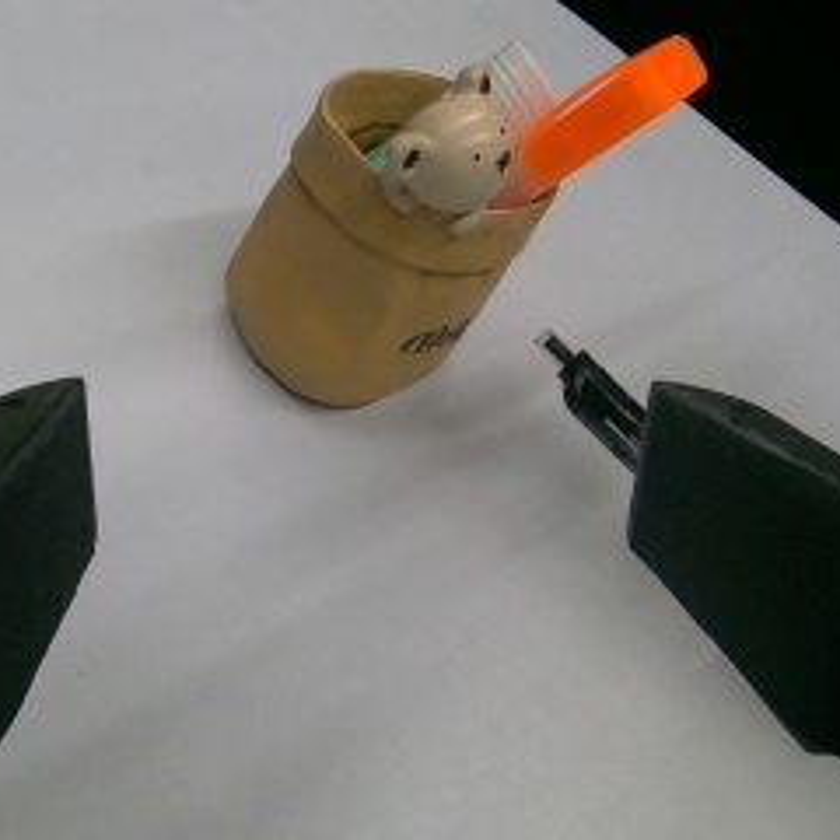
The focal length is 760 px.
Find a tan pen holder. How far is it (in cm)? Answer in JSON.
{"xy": [358, 288], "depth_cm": 20.7}
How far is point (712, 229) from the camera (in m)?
0.415
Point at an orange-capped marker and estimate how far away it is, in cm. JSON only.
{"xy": [656, 78], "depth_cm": 17.4}
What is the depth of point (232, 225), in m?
0.282
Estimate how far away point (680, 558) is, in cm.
9.6
